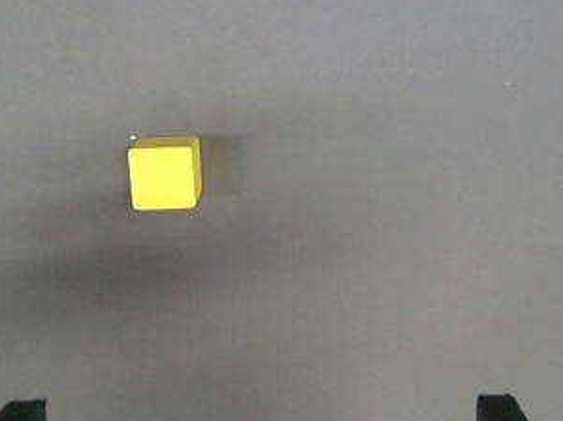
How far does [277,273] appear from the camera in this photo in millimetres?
635

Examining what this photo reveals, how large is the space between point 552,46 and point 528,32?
0.023 meters

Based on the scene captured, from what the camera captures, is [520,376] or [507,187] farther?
[520,376]

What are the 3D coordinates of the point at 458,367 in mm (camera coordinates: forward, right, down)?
(652, 157, 138)

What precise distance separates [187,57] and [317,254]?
0.198 metres

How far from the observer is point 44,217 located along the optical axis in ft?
2.071

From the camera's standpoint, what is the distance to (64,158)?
61.5cm

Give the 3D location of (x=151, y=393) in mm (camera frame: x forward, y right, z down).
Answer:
(674, -116, 163)

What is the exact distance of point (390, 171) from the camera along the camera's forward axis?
60.4 cm

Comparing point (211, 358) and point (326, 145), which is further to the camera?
point (211, 358)

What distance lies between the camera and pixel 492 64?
574 mm

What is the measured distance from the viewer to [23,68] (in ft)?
1.953

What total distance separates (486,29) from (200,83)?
0.235m

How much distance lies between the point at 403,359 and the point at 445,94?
0.237 m

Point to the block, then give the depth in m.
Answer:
(164, 175), 0.556 m

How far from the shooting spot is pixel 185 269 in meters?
0.639

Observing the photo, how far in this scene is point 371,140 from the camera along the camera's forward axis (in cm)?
59.7
